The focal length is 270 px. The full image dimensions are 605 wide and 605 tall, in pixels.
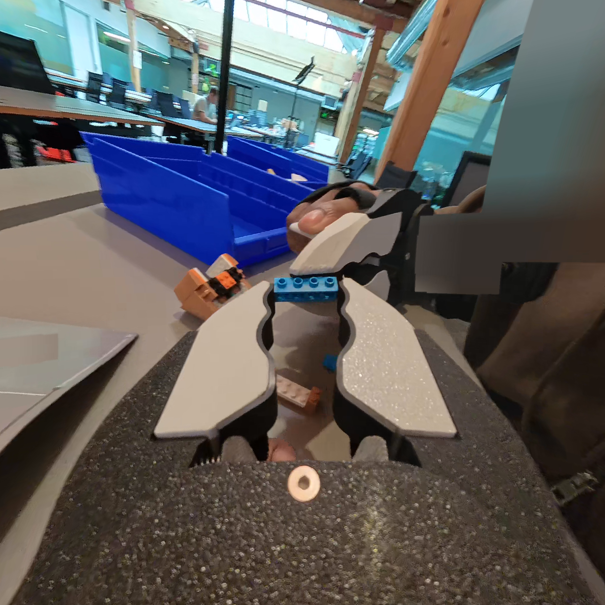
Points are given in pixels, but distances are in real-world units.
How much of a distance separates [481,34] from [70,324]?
5432 millimetres

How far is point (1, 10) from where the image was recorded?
432.1cm

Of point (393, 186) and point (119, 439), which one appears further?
point (393, 186)

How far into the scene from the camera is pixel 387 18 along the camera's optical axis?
14.520 ft

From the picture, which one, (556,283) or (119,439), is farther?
(556,283)

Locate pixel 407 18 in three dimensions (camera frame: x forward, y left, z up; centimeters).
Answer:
(437.7, -173.6, 471.0)

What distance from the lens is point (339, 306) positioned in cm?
11.9

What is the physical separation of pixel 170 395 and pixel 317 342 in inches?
8.57

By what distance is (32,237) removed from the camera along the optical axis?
0.32 metres

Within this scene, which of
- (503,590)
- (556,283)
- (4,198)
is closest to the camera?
(503,590)

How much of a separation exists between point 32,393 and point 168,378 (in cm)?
11.9

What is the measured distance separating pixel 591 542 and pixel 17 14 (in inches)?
322.49

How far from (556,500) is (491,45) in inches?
195.11

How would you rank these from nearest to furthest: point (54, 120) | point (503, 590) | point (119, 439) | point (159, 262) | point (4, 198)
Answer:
point (503, 590) → point (119, 439) → point (159, 262) → point (4, 198) → point (54, 120)

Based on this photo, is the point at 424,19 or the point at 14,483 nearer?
the point at 14,483

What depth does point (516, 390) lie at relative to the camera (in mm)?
238

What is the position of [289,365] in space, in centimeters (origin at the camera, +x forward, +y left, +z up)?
(24.5, 1.2, -5.7)

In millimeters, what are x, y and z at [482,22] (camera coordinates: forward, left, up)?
(3481, -2377, 3705)

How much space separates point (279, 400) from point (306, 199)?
0.18m

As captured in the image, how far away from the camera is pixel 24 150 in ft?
5.62

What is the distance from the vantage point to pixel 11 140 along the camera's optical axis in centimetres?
171.9

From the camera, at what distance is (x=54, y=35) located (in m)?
4.90

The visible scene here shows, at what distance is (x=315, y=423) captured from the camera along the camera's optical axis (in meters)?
0.20
